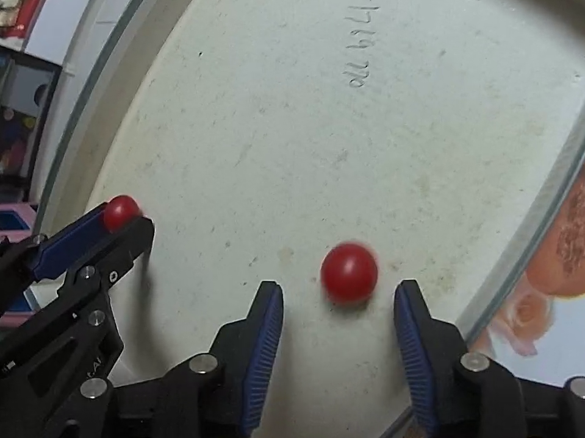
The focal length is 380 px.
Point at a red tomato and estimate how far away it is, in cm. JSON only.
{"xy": [347, 273], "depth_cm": 12.5}
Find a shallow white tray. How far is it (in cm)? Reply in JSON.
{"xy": [391, 67], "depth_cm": 13.9}
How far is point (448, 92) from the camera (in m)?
0.131
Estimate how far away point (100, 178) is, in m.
0.188
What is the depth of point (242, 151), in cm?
15.8
